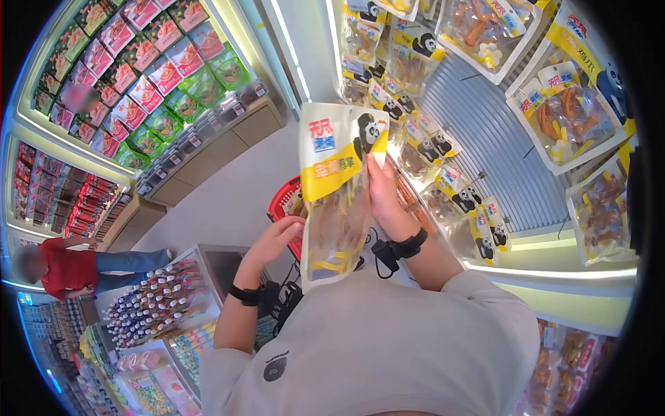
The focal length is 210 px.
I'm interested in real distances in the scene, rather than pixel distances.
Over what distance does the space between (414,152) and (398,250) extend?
548mm

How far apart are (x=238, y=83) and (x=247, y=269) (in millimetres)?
1383

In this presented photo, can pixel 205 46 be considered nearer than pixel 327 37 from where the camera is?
No

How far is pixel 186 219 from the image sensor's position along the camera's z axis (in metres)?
1.946

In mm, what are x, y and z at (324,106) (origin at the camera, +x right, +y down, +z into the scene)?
(6, -120, 247)

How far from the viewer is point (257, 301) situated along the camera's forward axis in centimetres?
39.1

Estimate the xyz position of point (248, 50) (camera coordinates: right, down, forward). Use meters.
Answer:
(-0.553, -1.188, 1.269)

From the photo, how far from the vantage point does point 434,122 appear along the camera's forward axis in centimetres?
69.2

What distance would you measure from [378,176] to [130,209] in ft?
7.523

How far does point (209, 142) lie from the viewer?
1396 millimetres

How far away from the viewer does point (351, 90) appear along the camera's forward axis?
0.950 m

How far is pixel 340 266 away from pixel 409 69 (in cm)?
66.9

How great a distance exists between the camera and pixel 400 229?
367 millimetres

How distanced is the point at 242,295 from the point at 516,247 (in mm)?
868

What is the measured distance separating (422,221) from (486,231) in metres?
0.350

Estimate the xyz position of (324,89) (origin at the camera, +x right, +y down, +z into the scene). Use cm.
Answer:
(2.5, -70.2, 118.6)

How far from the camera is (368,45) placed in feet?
2.029

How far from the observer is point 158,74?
838 millimetres

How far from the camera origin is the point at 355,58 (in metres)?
0.738
